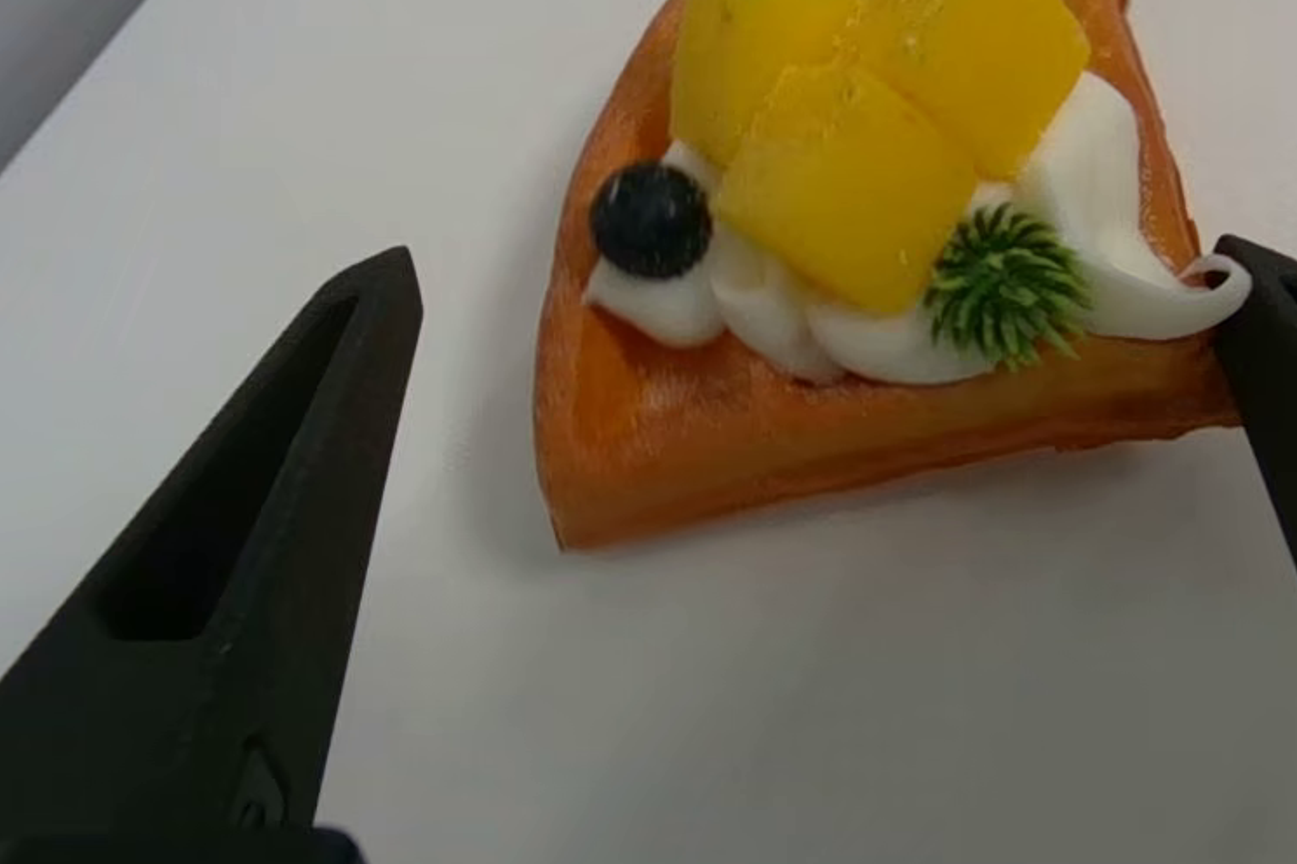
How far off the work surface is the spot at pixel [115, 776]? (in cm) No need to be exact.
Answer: 10
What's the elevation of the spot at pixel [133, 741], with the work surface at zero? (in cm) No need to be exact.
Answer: 10
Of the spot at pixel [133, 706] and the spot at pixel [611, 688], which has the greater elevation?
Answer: spot at pixel [133, 706]
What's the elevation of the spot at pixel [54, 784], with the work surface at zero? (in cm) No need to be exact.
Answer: 10
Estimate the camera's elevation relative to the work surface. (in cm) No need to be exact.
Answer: 16
